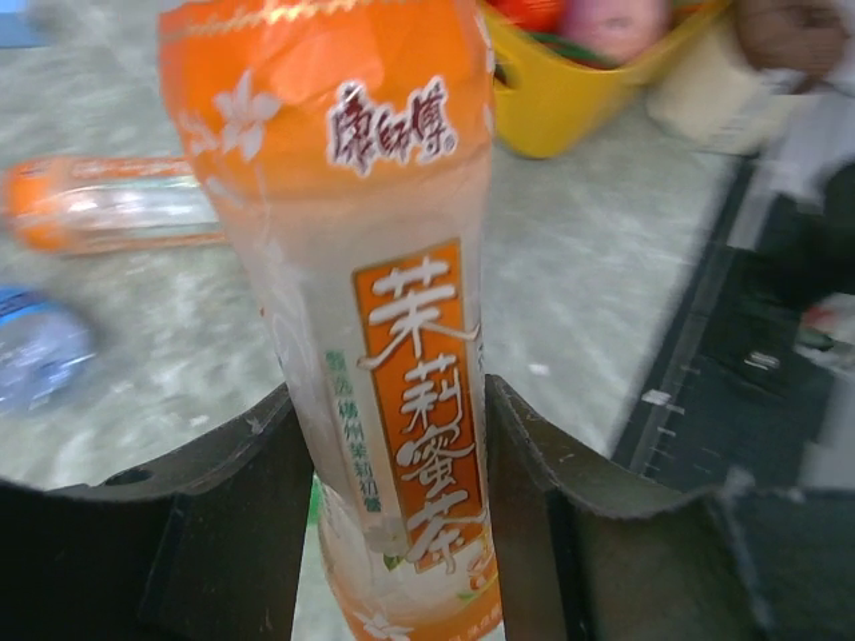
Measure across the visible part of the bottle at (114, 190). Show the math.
Physical size ≈ 6.0 cm
Edge pixels: (114, 158), (114, 250)
Apparent size = 250 − 158 = 92 px
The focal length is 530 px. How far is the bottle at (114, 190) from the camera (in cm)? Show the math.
Distance from the camera = focal length × physical size / apparent size = 530 × 6.0 / 92 = 34.6 cm
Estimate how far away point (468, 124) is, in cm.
9.0
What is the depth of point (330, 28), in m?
0.076
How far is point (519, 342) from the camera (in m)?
0.403
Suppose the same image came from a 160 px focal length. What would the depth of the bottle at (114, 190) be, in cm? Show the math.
Distance from the camera = focal length × physical size / apparent size = 160 × 6.0 / 92 = 10.4 cm
